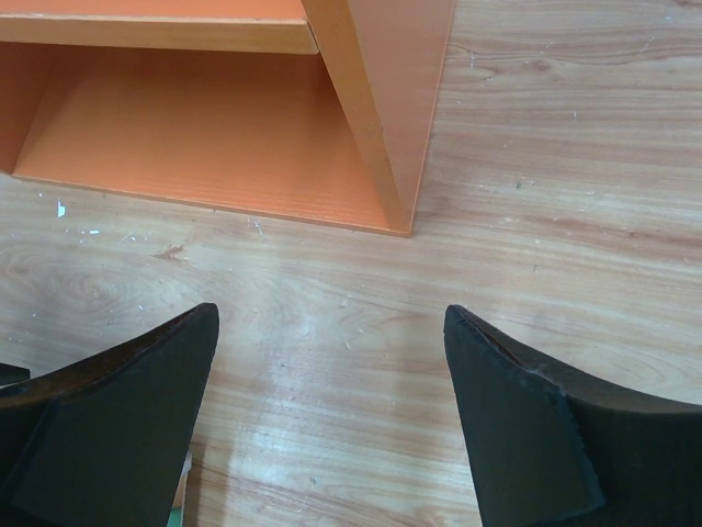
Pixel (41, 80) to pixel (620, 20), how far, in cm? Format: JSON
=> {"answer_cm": 45.5}
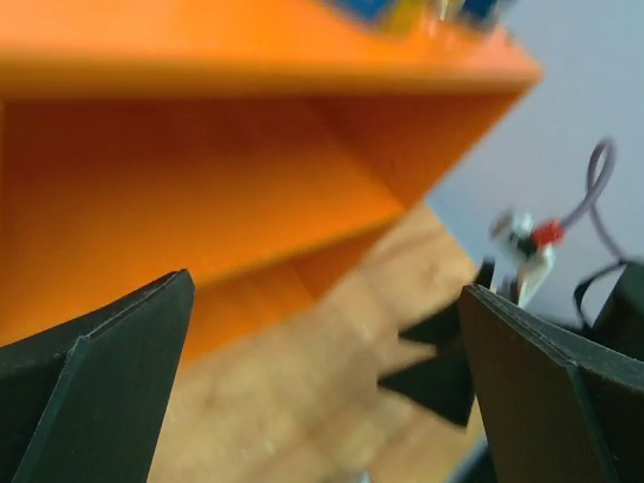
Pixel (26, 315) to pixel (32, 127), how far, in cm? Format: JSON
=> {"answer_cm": 12.3}
